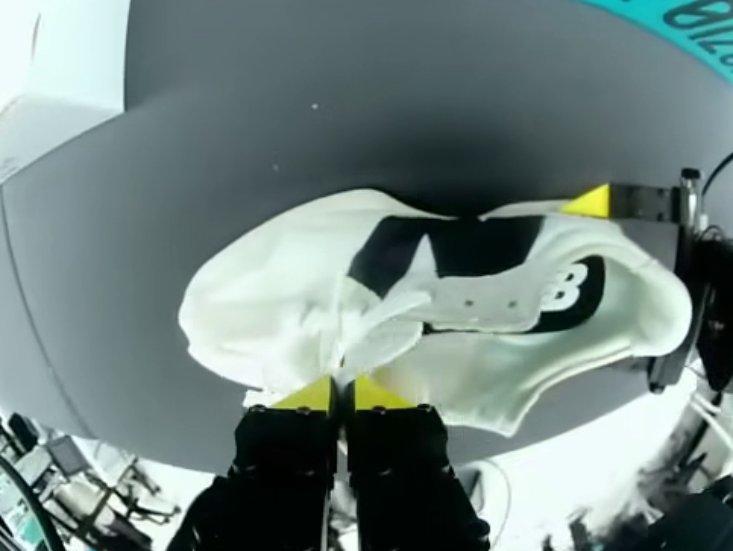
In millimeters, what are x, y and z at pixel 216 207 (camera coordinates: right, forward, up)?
(-99, 192, 44)

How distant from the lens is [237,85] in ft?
0.549

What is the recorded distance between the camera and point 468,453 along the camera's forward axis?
267mm

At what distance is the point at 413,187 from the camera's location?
19.1 cm

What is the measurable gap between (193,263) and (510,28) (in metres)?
0.281

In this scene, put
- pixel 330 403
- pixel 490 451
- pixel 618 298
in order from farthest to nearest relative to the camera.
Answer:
1. pixel 490 451
2. pixel 618 298
3. pixel 330 403

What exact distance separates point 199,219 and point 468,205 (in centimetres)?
17.9

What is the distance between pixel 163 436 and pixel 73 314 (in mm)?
161

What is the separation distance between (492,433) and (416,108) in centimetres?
27.8

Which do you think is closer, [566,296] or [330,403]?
[330,403]

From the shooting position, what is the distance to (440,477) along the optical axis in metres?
0.069

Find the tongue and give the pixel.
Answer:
(369, 336)

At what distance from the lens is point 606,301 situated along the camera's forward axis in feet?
0.545

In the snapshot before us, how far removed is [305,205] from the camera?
18.6 centimetres

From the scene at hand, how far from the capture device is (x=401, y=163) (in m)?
0.186

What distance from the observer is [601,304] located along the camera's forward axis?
0.552 ft

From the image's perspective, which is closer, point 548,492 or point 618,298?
point 618,298

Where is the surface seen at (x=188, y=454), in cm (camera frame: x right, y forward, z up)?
(-19.0, 27.3, -20.2)
